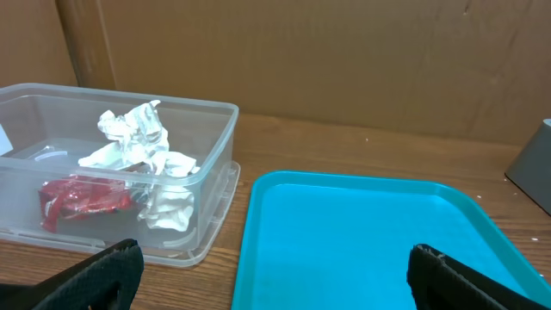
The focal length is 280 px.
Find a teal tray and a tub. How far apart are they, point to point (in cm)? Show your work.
Teal tray: pixel (362, 241), depth ≈ 32.5 cm
Tub: pixel (215, 164), depth ≈ 26.7 cm
Offset across the image ≈ 18.2 cm
Depth offset = 32.5 - 26.7 = 5.8 cm
Distance = sqrt(offset across the image^2 + depth offset^2) = sqrt(18.2^2 + 5.8^2) = 19.1 cm
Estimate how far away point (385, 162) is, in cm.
48.6
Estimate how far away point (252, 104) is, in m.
0.610
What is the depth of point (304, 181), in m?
0.412
